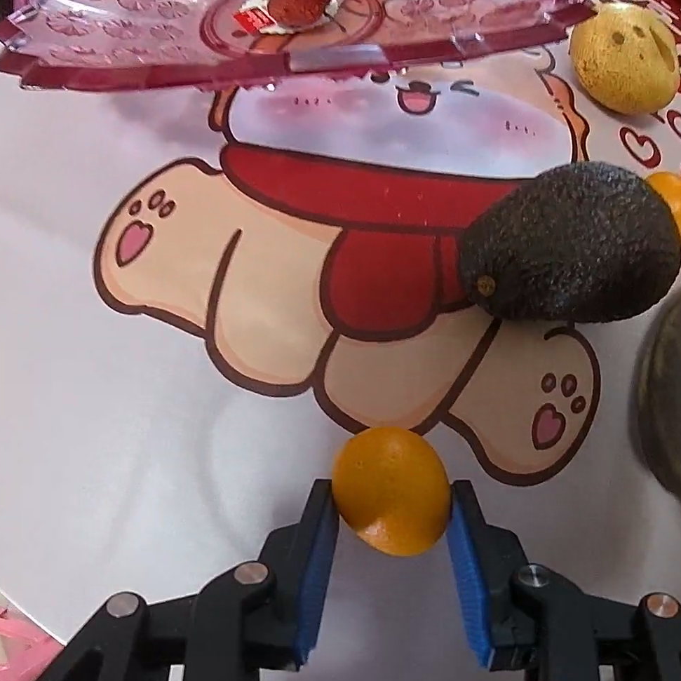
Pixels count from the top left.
**Question:** Scanning the image from right to left, is the avocado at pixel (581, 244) passed before the larger orange at pixel (389, 478)?
Options: yes | no
**Answer:** yes

**Question:** To line the larger orange at pixel (389, 478) up horizontally with the avocado in the image, which way should it slide, left or right?
Options: right | left
**Answer:** right

**Question:** After rotating the image 180 degrees, would the avocado be shown higher than the larger orange at pixel (389, 478)?
Options: no | yes
**Answer:** no

